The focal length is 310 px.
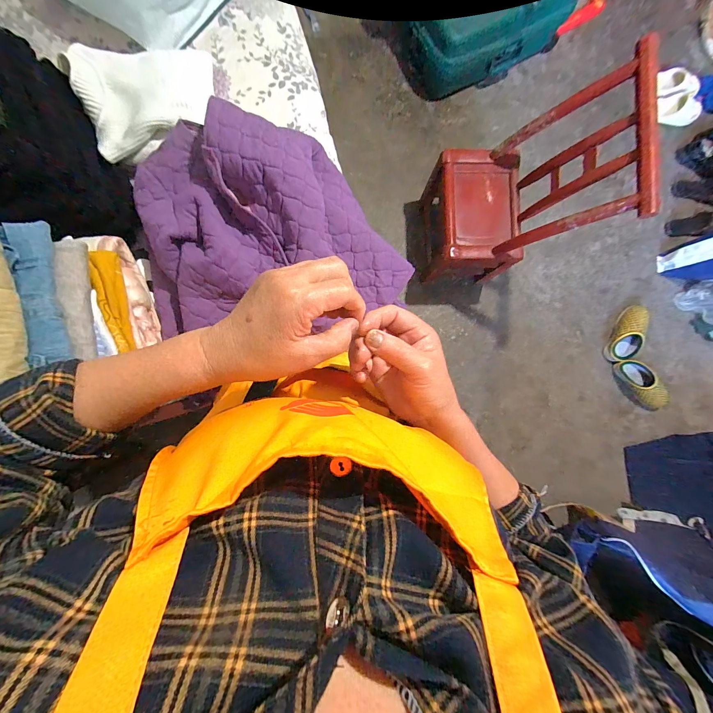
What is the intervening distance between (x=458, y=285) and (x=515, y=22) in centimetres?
96.6

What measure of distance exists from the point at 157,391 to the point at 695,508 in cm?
196.1

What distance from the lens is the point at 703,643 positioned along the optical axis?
858mm

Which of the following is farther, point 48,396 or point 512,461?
point 512,461

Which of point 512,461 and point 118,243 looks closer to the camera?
point 118,243

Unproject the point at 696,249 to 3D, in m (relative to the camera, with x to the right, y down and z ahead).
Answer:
(1.353, -0.425, 1.239)

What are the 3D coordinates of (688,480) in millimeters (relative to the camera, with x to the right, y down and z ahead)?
(1387, 518, 1300)

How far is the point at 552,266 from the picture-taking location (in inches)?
53.37

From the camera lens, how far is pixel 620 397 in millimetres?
1356

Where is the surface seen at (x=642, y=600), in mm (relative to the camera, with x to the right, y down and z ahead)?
(901, 769, 981)

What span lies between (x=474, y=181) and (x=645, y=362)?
1.049m

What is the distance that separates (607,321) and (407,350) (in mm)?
1499

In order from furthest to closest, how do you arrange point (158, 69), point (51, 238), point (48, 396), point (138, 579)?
point (158, 69) → point (51, 238) → point (48, 396) → point (138, 579)

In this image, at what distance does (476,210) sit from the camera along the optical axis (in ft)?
3.490

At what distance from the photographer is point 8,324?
0.442 m

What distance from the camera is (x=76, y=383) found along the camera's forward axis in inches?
8.90

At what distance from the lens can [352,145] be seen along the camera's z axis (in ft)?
4.349

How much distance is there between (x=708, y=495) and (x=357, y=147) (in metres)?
2.053

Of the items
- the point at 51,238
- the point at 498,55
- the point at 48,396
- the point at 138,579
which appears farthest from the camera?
the point at 498,55

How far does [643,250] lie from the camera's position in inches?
52.95

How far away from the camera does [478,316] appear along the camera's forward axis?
1.350 meters

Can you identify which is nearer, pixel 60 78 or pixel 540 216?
pixel 60 78

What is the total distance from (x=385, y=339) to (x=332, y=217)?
484mm
